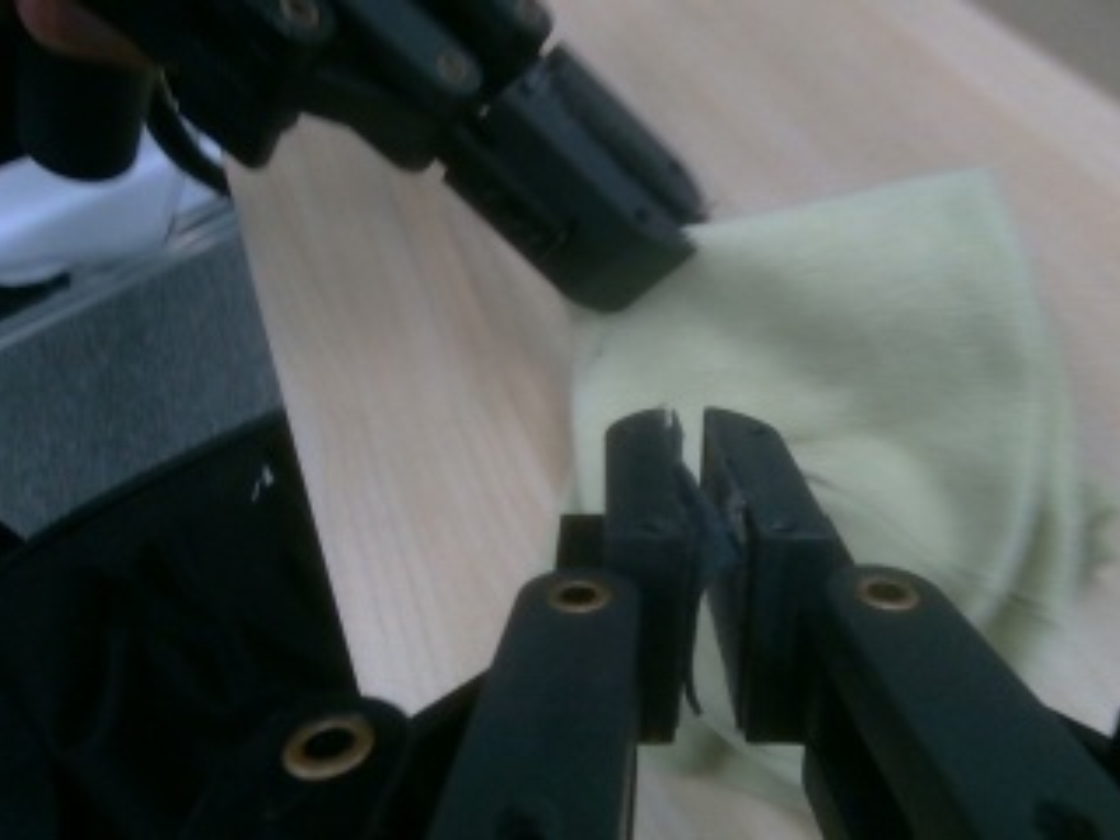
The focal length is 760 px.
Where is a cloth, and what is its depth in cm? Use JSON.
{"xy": [834, 341], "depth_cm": 12.4}
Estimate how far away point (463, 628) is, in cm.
14.7
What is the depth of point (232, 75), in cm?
11.0
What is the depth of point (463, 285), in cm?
19.1
